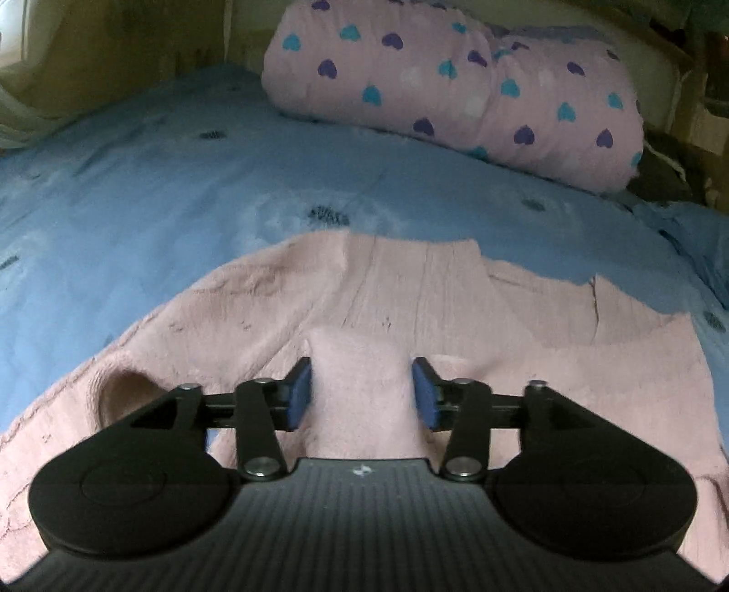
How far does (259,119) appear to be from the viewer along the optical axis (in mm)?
689

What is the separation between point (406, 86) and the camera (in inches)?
22.54

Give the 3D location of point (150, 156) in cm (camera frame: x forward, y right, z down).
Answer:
(47.9, -37.4, -23.0)

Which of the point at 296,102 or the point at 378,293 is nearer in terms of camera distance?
the point at 378,293

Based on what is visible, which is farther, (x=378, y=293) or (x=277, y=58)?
(x=277, y=58)

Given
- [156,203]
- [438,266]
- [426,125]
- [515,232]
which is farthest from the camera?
[426,125]

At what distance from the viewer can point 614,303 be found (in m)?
0.305

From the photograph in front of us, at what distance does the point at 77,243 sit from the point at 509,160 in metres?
0.737

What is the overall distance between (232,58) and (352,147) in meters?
1.011

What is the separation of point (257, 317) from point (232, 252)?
0.113 meters

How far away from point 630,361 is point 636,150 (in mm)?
561

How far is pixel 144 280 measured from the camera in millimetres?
263

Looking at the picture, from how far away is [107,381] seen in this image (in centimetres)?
12.3

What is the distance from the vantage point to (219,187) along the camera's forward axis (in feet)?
1.335

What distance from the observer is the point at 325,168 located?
1.626ft

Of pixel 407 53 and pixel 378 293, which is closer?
pixel 378 293

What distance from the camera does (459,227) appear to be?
1.330ft

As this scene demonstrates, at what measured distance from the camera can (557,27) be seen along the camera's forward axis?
587mm

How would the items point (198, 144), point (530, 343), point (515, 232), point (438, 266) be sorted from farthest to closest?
point (198, 144) → point (515, 232) → point (438, 266) → point (530, 343)

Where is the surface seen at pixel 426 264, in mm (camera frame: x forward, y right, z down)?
(314, 57, -22)

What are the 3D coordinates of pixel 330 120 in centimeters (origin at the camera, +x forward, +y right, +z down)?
(68.8, -7.6, -37.0)

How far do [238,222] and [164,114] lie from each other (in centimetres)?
64.2

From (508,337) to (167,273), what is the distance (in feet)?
0.984
